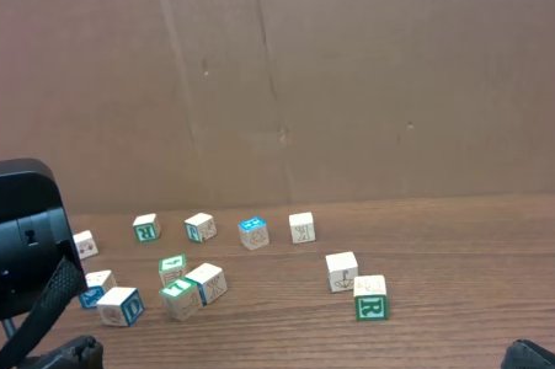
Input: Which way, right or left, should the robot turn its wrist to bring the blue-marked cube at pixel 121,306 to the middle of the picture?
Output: left
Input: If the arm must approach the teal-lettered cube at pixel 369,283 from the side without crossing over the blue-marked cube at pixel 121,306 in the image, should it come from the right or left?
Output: right
